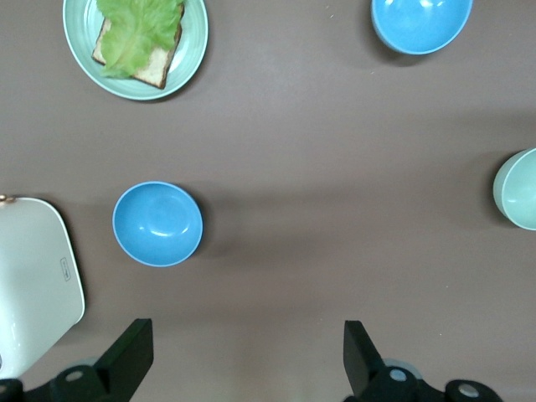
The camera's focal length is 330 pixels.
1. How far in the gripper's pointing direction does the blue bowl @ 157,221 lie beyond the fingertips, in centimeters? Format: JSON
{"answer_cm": 36.7}
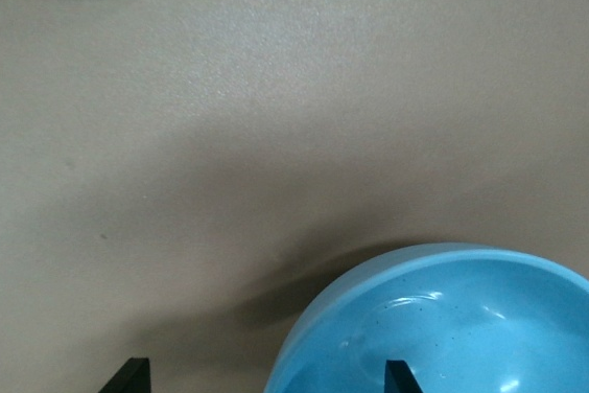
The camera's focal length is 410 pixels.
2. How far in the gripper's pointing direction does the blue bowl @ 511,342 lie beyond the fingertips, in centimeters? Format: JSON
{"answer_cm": 0.7}
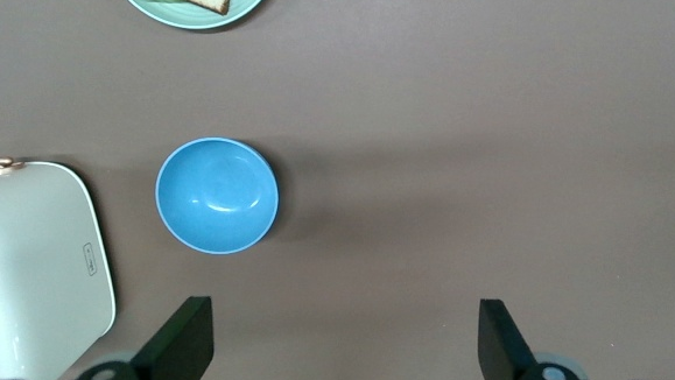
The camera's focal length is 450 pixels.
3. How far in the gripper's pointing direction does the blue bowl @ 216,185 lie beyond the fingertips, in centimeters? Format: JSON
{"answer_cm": 37.4}
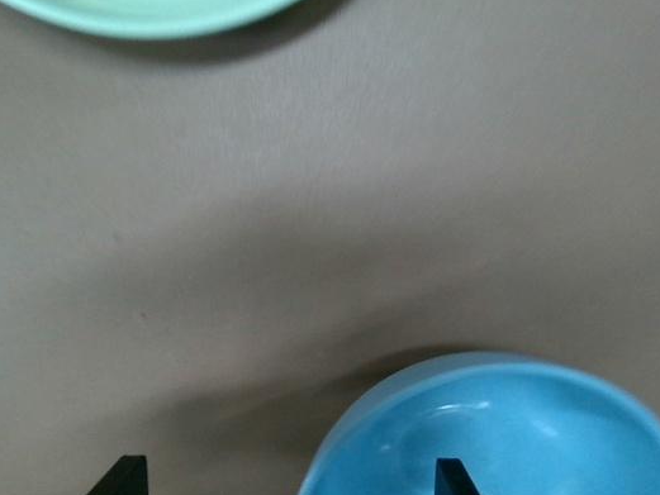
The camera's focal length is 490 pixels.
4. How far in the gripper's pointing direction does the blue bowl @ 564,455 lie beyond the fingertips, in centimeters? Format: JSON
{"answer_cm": 2.9}
